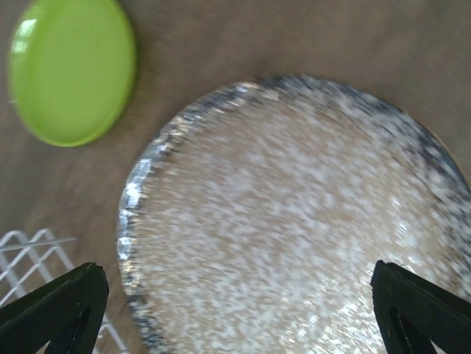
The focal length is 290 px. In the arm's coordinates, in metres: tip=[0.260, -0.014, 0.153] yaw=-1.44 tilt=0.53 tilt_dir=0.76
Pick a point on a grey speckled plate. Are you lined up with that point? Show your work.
Grey speckled plate: pixel (263, 204)
Spot straight below the gripper: (295, 219)
Error right in the image ≈ -0.025 m
Error up in the image ≈ 0.010 m
Image right, in the arm's axes = (cos(yaw), sin(yaw)) = (cos(-1.44), sin(-1.44)) = (0.130, -0.991)
Image up, in the arm's axes = (-sin(yaw), cos(yaw)) = (0.991, 0.130)
Move = error right × image right + error up × image up = -0.025 × (0.130, -0.991) + 0.010 × (0.991, 0.130) = (0.007, 0.026) m
Target = tip + move = (0.260, -0.014) + (0.007, 0.026) = (0.267, 0.012) m
Distance to move = √(0.007² + 0.026²) = 0.027 m
Lined up (within 0.02 m)? 0.027 ≥ 0.02, so no
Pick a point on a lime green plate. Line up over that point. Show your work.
Lime green plate: pixel (72, 58)
Spot straight below the gripper: (295, 219)
Error right in the image ≈ -0.218 m
Error up in the image ≈ 0.150 m
Image right, in the arm's axes = (cos(yaw), sin(yaw)) = (cos(-1.44), sin(-1.44)) = (0.130, -0.991)
Image up, in the arm's axes = (-sin(yaw), cos(yaw)) = (0.991, 0.130)
Move = error right × image right + error up × image up = -0.218 × (0.130, -0.991) + 0.150 × (0.991, 0.130) = (0.120, 0.236) m
Target = tip + move = (0.260, -0.014) + (0.120, 0.236) = (0.380, 0.222) m
Distance to move = √(0.120² + 0.236²) = 0.265 m
Lined up to begin with (within 0.02 m)? 0.265 ≥ 0.02, so no
